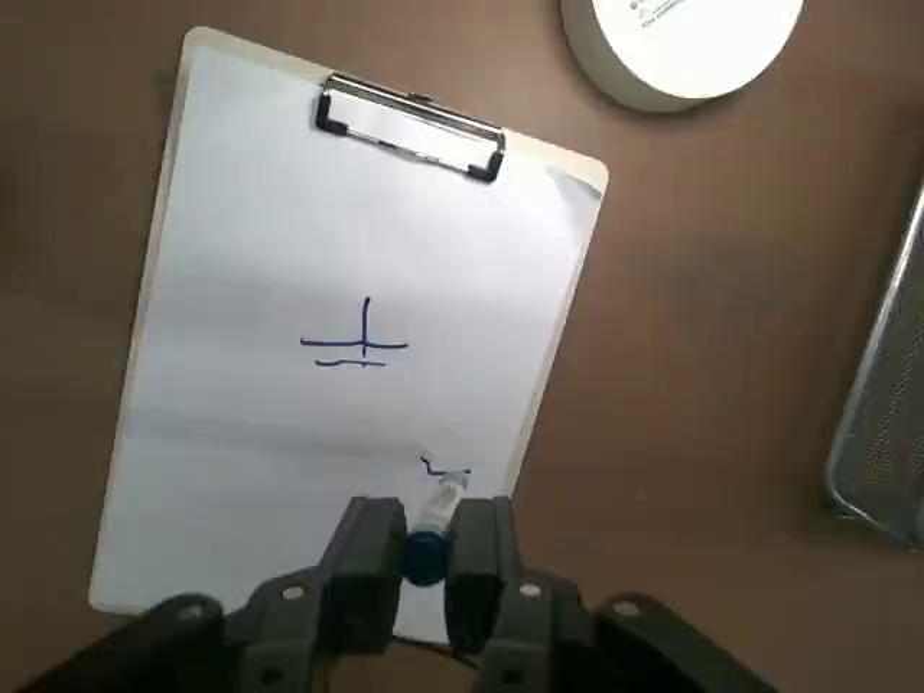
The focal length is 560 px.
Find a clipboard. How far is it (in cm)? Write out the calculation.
Location: (225, 491)
Edges: (136, 316), (541, 390)
Apparent size = √((541 − 136)² + (390 − 316)²) = 412 px
True size ≈ 22.0 cm
Distance = focal length × true size ÷ apparent size = 560 × 22.0 ÷ 412 = 29.9 cm
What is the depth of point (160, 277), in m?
0.276
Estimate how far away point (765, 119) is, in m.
0.322
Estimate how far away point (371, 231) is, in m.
0.290
